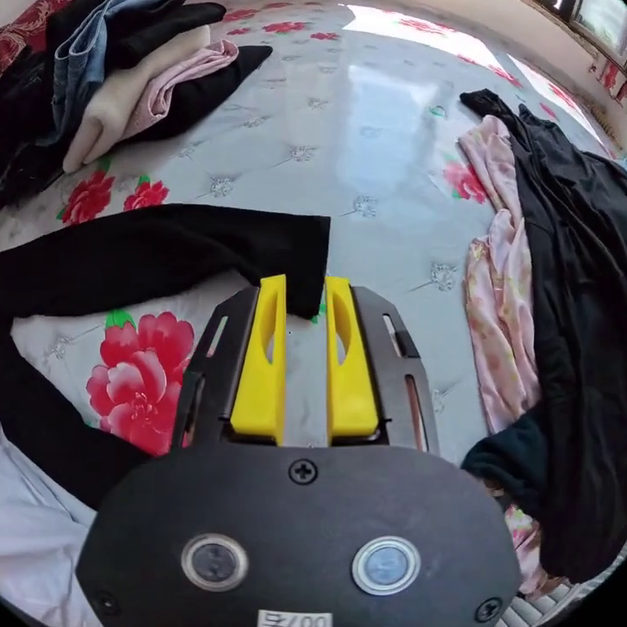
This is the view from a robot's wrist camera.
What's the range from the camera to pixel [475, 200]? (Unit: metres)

Looks like 0.278m.

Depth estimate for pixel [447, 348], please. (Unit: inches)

Roughly 9.5in from the viewpoint.

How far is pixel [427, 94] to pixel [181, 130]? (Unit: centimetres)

Just about 48.8cm.

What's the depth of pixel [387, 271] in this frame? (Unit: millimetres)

The depth is 256mm.

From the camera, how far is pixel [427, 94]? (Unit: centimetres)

Approximately 33.0cm.

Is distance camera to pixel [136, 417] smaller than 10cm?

No.

